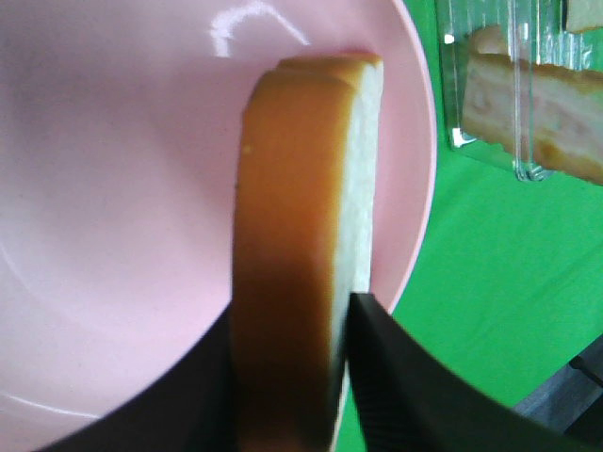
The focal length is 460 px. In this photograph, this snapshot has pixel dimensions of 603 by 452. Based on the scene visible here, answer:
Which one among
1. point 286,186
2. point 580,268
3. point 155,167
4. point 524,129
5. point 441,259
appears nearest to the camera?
point 286,186

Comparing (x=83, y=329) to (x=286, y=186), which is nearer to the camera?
(x=286, y=186)

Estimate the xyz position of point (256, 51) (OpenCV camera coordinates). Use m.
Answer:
(-0.016, -0.056, 0.170)

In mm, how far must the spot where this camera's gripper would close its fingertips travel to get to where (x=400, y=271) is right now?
102

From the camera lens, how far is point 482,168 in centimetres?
27.2

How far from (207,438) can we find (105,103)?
11.8cm

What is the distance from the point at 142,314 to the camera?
0.174m

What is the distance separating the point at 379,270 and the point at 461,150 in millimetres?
85

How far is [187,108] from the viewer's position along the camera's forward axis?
163 millimetres

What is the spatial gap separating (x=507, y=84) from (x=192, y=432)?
7.66 inches

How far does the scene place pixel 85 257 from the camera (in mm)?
158

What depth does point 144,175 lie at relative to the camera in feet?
0.526

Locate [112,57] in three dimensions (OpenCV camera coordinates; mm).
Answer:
(-58, -46, 146)

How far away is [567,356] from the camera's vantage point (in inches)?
15.67

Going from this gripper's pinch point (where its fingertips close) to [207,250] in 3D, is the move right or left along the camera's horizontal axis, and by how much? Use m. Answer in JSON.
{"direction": "left", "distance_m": 0.036}

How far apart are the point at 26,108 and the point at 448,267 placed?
230 mm

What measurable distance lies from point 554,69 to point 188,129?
0.475 feet

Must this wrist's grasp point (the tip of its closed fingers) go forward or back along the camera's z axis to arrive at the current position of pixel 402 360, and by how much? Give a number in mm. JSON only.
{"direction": "back", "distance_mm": 36}

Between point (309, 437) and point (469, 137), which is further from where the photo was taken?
point (469, 137)

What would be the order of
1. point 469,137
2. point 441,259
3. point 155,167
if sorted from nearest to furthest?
point 155,167 → point 469,137 → point 441,259

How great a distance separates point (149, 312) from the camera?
0.175m

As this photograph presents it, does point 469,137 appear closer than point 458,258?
Yes

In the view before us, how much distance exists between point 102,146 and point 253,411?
0.106 m

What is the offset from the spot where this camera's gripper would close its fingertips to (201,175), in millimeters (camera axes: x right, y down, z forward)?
(-36, -43, 51)

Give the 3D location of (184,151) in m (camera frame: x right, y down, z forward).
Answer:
(-0.041, -0.019, 0.166)

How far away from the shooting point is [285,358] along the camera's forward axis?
0.077 m

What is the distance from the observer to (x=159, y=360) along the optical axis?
180 millimetres
